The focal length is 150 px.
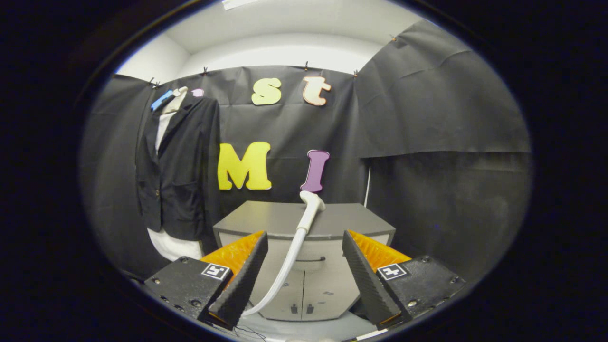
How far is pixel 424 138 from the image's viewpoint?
400mm

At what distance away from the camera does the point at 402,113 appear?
1.640 ft

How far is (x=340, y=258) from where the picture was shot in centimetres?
37.0

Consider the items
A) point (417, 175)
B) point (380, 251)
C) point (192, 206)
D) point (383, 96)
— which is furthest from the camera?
point (383, 96)

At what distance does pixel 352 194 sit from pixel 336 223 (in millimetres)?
472

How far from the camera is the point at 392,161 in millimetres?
665

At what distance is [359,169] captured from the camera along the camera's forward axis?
0.879 meters

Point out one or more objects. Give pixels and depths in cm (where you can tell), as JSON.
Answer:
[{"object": "hanger", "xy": [173, 97]}, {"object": "grey cabinet", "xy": [266, 218], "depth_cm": 47.5}, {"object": "white garment", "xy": [173, 244]}]

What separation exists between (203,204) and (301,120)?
0.728 metres

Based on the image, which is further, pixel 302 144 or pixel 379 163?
pixel 302 144

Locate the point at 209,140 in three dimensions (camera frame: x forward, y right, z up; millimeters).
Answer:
(448, -350, 135)

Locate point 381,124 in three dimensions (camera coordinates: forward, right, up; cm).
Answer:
(65.4, 35.7, 27.5)

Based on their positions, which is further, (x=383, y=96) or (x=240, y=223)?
(x=383, y=96)

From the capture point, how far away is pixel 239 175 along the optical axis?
0.825 m

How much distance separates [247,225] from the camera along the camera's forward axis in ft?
1.340

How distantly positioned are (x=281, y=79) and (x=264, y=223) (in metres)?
0.986

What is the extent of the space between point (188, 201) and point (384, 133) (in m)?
0.866

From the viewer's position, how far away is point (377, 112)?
0.669 meters
